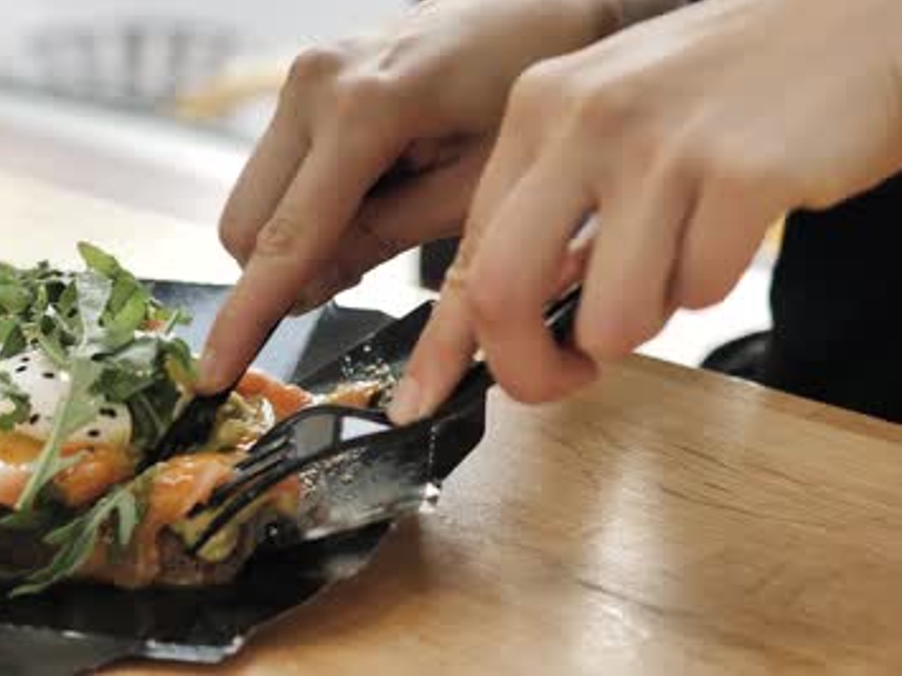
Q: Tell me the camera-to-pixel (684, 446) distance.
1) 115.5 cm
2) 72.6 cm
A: 2
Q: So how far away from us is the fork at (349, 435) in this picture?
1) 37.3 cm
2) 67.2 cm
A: 2
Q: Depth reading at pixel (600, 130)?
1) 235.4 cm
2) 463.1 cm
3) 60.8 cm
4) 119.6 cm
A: 3
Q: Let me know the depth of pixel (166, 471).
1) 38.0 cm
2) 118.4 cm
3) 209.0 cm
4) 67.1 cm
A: 4
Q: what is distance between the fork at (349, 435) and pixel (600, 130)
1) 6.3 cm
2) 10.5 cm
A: 2
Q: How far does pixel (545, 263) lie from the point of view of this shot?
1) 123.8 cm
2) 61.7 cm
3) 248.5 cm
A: 2
